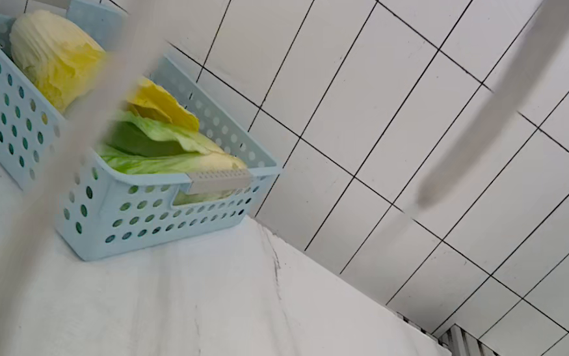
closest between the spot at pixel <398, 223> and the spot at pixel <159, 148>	the spot at pixel <159, 148>
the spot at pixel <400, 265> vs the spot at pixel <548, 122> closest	the spot at pixel <548, 122>
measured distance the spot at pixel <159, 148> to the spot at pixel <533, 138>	402mm
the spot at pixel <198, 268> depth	389mm
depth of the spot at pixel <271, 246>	483mm
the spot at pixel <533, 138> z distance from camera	491mm
